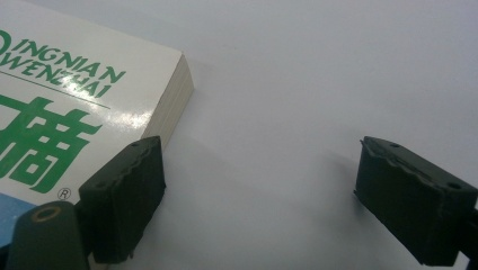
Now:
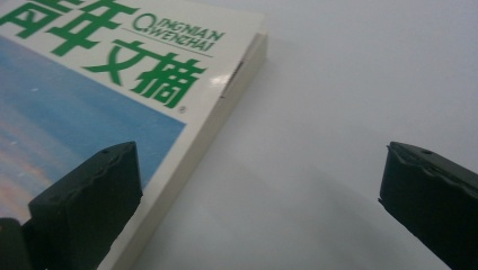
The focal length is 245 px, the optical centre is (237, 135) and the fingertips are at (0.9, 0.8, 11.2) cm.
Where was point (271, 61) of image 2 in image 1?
[198, 89]
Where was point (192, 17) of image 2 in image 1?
[70, 41]
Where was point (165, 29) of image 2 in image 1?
[27, 58]
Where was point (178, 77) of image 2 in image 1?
[55, 139]
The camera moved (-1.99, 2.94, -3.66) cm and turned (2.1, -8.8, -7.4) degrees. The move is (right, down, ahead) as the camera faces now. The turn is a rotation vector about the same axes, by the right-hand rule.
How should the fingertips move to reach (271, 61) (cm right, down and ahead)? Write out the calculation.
Same point in image 1: (198, 89)
Lens distortion: small
Without the rotation = (198, 89) rotated by (-2.1, 8.8, 7.4) degrees = (242, 97)
Disparity in y = 97 - 61 = 36 px
Pixels from centre = 97 - 135 = -38 px
Depth = (focal length * move down - pixels from centre * move ahead) / disparity = (245 * 2.94 - (-38) * (-3.66)) / 36 = (720.3 - 139.08) / 36 = 581.22 / 36 = 16.1 cm
Right of the camera = (x - centre x) * depth / focal length = (271 - 237) * 16.1 / 245 = 2.2 cm
Down from the camera = (y - centre y) * depth / focal length = (61 - 135) * 16.1 / 245 = -4.9 cm
Offset = (right, down, depth) - fingertips = (2.2, -4.9, 16.1) - (0.9, 0.8, 11.2) = (1.3, -5.7, 4.9) cm
Would the fingertips close on that exact spot? no
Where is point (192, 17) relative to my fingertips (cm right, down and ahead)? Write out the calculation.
Same point in image 1: (70, 41)
Lens distortion: small
Without the rotation = (70, 41) rotated by (-2.1, 8.8, 7.4) degrees = (133, 42)
Disparity in x = 133 - 192 = -59 px
Pixels from centre = 133 - 237 = -104 px
Depth = (focal length * move right - pixels from centre * move ahead) / disparity = (245 * (-1.99) - (-104) * (-3.66)) / (-59) = (-487.55 - 380.64) / (-59) = -868.19 / (-59) = 14.7 cm
Right of the camera = (x - centre x) * depth / focal length = (192 - 237) * 14.7 / 245 = -2.7 cm
Down from the camera = (y - centre y) * depth / focal length = (17 - 135) * 14.7 / 245 = -7.1 cm
Offset = (right, down, depth) - fingertips = (-2.7, -7.1, 14.7) - (0.9, 0.8, 11.2) = (-3.6, -7.9, 3.5) cm
Would the fingertips close on that exact spot? no
